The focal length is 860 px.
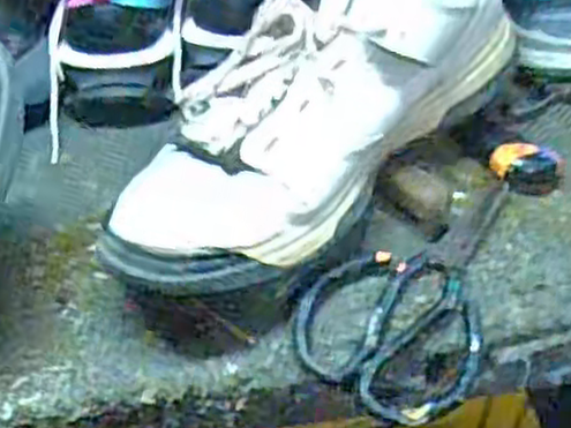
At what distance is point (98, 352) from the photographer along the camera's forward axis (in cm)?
48.7

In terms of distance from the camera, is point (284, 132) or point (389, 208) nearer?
point (284, 132)

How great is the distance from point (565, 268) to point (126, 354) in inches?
10.34

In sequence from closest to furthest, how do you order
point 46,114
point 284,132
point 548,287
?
point 284,132 → point 548,287 → point 46,114

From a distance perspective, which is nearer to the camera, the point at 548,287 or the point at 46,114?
the point at 548,287

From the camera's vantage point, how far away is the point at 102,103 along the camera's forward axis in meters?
0.599

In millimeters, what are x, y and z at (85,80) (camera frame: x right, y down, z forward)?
(-137, -92, 596)

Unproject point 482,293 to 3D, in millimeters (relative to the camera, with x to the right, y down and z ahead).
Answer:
(114, 46, 499)

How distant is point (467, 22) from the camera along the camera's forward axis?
502mm

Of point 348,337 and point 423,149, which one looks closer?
point 348,337

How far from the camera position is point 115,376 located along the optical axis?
476mm

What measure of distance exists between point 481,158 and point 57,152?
28.4cm

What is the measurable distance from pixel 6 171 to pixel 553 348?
36.2cm

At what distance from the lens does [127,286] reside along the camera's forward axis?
1.691ft

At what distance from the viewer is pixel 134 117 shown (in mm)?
609

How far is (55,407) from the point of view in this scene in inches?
18.11

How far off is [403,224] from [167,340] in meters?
0.154

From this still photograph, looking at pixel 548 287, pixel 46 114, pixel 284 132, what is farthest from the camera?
pixel 46 114

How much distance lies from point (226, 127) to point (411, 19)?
0.115 meters

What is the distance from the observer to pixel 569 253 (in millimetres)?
524

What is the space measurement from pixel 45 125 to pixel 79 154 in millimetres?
29

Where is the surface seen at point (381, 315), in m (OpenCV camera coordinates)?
(0.054, 0.057, 0.484)

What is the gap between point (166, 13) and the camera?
0.586 m
